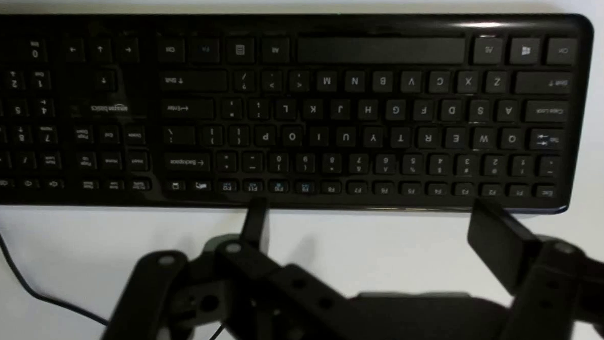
How far is point (456, 173) from where the picture was taken?
Answer: Approximately 26.4 cm.
i need the depth for the keyboard near (284, 110)
Answer: Approximately 26.0 cm.
More than 70 cm between the camera and point (23, 253)?
Answer: No.
Find the distance between point (23, 253) and the keyboard near (284, 110).
Answer: Approximately 25.7 cm.
depth of point (490, 72)
Answer: Approximately 25.0 cm.
How far do you reckon point (450, 228) is from point (402, 335)?
Answer: Approximately 24.2 cm.
Need the farther of point (402, 335) and point (8, 68) from the camera.
Answer: Point (8, 68).
What is the distance between the camera and point (450, 228)?
Answer: Approximately 29.8 cm.
